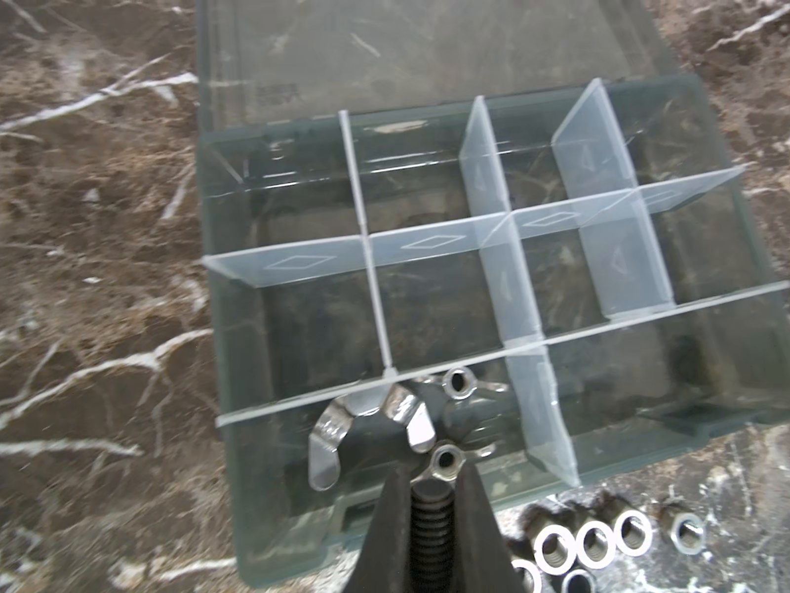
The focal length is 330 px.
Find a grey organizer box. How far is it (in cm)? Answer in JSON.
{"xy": [357, 297], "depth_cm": 20.9}
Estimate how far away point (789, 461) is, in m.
0.222
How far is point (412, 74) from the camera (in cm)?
24.2
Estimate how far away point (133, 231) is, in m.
0.202
